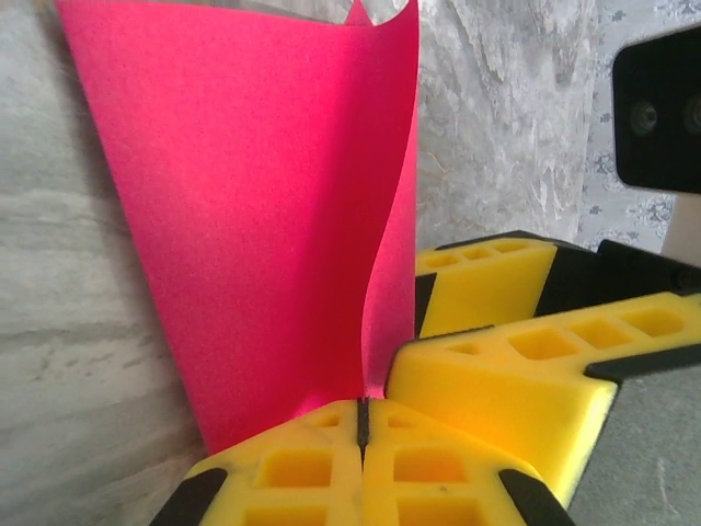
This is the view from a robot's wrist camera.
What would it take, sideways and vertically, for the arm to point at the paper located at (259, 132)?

The move is 0.021 metres to the left and 0.059 metres up.

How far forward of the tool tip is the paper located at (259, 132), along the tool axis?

0.019 metres.

